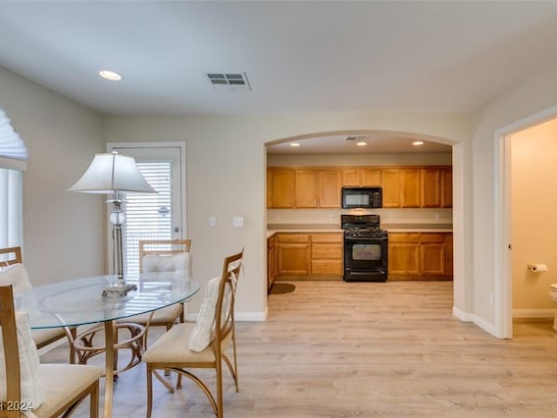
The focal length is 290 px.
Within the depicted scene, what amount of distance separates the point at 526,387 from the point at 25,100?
4459mm

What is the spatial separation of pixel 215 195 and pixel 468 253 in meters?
2.98

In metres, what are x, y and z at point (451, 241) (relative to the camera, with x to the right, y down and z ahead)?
(3.06, 0.58, 4.97)

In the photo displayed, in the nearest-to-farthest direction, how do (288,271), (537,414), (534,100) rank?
(537,414) → (534,100) → (288,271)

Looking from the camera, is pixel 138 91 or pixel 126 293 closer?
pixel 126 293

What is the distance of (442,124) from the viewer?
3.19 m

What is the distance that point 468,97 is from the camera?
8.95 feet

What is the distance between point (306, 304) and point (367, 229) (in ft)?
6.88

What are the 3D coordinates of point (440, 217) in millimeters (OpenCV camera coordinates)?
(3156, 163, 5479)

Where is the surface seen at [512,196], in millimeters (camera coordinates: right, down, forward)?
(2564, -134, 3056)

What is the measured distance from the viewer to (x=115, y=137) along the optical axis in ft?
11.5

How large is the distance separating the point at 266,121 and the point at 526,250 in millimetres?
3274

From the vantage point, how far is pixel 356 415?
1770 millimetres

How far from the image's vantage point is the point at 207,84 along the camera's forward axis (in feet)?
8.36

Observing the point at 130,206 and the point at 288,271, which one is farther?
the point at 288,271

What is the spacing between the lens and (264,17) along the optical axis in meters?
1.62

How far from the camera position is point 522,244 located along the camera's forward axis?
312 cm

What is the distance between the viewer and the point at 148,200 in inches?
137

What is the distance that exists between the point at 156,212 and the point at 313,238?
109 inches

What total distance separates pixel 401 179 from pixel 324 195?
1.48 metres

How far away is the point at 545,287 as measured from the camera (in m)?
3.11

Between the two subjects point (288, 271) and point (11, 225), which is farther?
point (288, 271)

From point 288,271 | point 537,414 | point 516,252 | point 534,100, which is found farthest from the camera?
point 288,271
